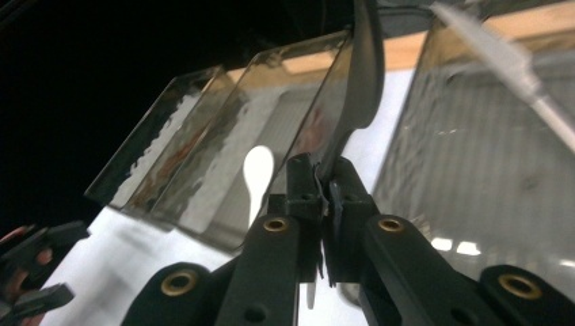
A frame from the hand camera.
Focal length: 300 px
Operator: What's the range from the camera to the spot at pixel x=475, y=234? In inches, please. Roughly is fine.
Robot: 8
Operator: What depth does the camera see the spot at pixel x=341, y=226 at? In inches, please. Roughly is fine.
Robot: 3
Operator: Quick one: depth of the spot at pixel x=244, y=200? In inches, please. Roughly is fine.
Robot: 14
Operator: Please tell me the depth of the spot at pixel x=132, y=257 as seen from the camera. In inches, please. Roughly is fine.
Robot: 17
Operator: How far away from the viewer does the spot at pixel x=162, y=107 sit? In inches, please. Roughly is fine.
Robot: 22
